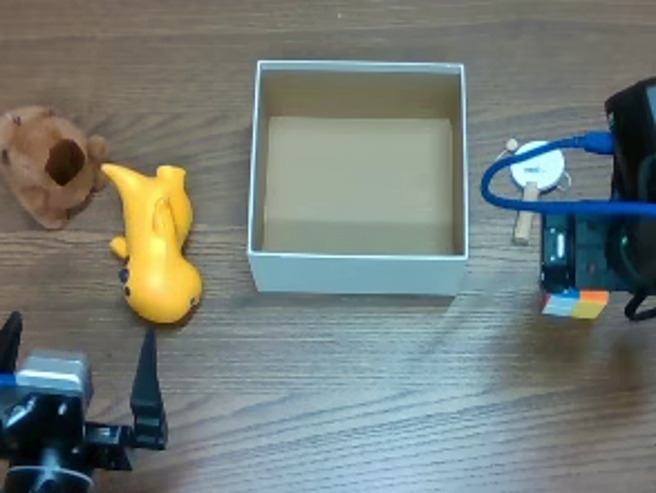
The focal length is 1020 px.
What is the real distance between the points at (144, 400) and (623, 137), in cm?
36.5
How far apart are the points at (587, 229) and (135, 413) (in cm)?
34.6
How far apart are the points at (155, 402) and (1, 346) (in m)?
0.124
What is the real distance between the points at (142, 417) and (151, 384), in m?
0.025
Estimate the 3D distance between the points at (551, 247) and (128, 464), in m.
0.344
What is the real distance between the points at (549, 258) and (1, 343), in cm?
40.1
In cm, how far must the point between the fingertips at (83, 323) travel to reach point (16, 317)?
4.8
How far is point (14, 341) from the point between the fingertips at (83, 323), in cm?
5.2
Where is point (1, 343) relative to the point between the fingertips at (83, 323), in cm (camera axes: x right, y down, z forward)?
-5.0, 1.2, -3.3
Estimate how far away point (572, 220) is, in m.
0.743
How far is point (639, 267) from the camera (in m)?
0.686
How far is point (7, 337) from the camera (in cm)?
74.0
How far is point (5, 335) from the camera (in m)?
0.740
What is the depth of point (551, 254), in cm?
75.0
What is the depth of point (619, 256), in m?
0.710
